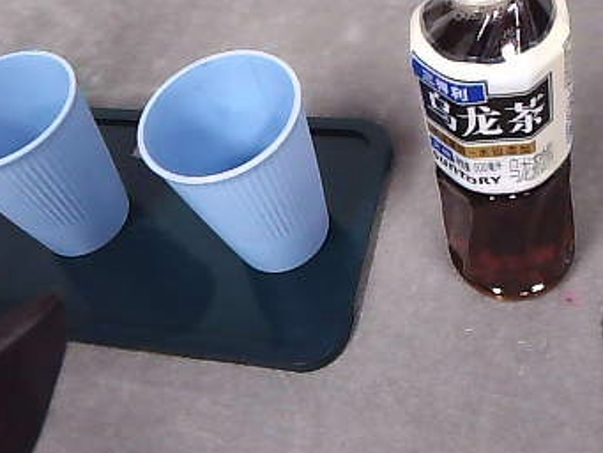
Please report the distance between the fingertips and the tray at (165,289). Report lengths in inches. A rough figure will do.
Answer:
Around 14 inches.
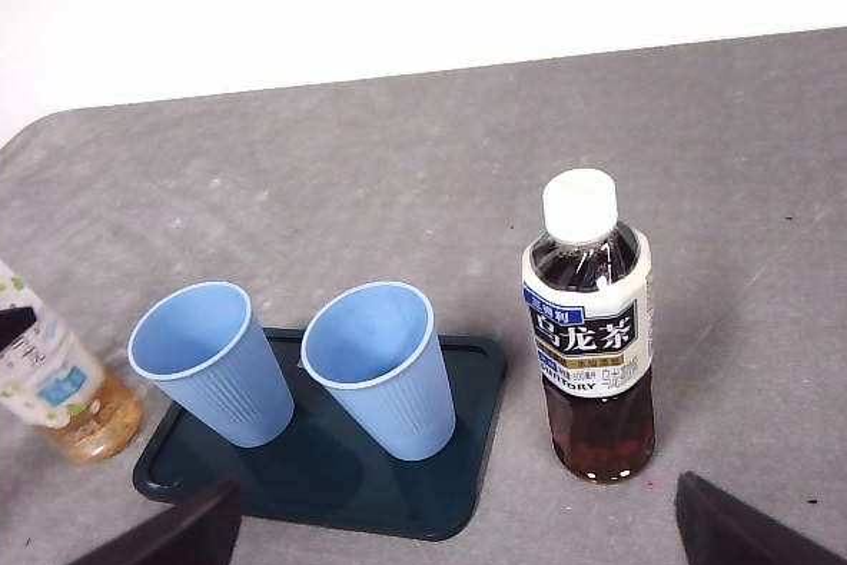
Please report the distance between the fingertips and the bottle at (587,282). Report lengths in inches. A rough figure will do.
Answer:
Around 7 inches.
